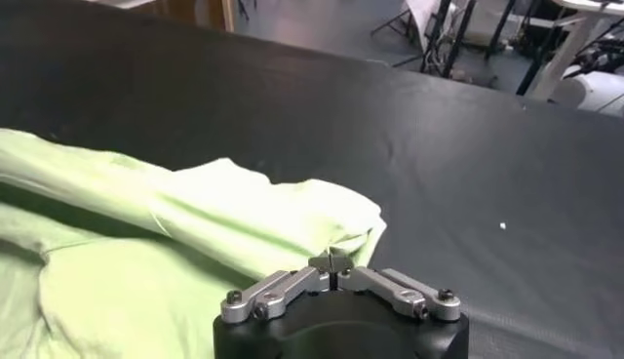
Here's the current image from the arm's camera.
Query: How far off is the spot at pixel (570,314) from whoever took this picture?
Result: 24.4 centimetres
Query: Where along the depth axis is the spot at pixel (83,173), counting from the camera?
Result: 24.2 centimetres
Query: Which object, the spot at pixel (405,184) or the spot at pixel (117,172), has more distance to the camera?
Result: The spot at pixel (405,184)
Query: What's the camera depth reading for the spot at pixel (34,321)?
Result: 22.8 centimetres
